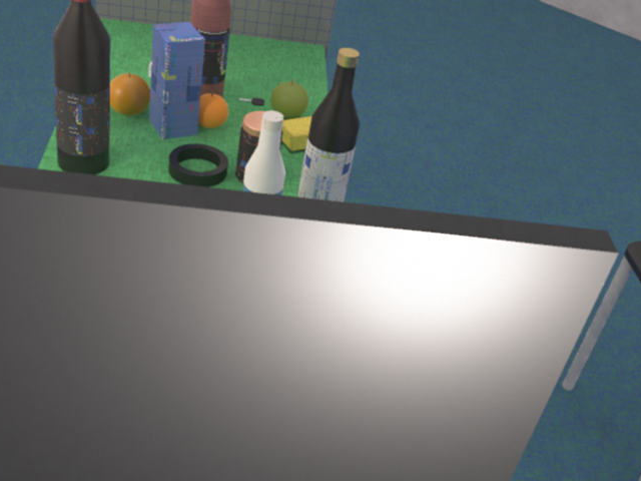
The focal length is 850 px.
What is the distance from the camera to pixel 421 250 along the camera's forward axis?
455 mm

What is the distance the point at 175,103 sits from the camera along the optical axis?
150.8 cm

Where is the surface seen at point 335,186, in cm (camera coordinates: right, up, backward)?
(2.3, 8.5, -135.0)

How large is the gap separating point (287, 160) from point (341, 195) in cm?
21.5

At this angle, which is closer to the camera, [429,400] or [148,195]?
[148,195]

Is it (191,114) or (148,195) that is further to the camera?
(191,114)

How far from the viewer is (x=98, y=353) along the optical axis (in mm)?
494

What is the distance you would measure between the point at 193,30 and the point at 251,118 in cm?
20.3

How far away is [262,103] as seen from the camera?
66.87 inches

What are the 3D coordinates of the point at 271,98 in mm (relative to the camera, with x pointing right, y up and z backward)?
(-94, 275, -1647)

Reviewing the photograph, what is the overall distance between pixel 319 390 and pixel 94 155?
98.5 cm

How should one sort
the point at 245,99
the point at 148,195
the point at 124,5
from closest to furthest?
the point at 148,195 < the point at 245,99 < the point at 124,5

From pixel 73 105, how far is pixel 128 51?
19.70 inches

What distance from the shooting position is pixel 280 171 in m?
1.249

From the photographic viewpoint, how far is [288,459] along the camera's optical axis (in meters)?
0.560

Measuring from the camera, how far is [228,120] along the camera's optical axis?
5.357 feet

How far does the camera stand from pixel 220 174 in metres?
1.450
